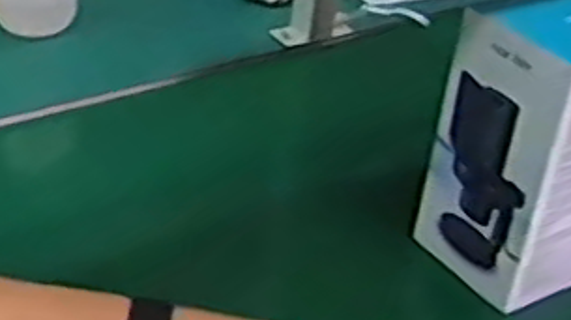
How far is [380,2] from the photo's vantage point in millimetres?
1431

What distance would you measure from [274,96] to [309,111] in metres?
0.042

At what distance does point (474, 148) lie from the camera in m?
0.905

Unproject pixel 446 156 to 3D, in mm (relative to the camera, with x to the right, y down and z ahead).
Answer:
(137, -4, 940)

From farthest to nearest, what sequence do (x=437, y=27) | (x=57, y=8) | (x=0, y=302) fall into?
(x=437, y=27) > (x=57, y=8) > (x=0, y=302)

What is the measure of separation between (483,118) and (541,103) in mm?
68

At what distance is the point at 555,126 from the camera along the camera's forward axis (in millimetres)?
832

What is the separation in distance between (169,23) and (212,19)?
0.056 metres

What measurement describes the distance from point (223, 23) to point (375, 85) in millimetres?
220

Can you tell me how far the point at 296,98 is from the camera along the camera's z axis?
3.903ft

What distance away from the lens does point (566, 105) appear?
0.817 meters

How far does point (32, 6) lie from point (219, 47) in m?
0.234

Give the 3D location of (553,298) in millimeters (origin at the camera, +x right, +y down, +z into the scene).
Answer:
(225, 117, 946)

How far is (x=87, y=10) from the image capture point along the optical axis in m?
1.304

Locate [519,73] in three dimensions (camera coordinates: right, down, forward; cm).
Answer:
(17.9, -6.6, 84.4)

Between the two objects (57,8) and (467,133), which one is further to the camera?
(57,8)

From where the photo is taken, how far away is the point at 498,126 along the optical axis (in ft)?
2.879

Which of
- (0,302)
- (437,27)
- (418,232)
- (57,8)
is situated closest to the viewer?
(0,302)

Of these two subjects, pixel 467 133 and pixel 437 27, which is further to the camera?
pixel 437 27

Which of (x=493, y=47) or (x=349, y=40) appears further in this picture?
(x=349, y=40)

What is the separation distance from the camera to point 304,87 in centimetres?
120.6

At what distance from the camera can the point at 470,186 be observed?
0.920 meters

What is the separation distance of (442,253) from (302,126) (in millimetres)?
263
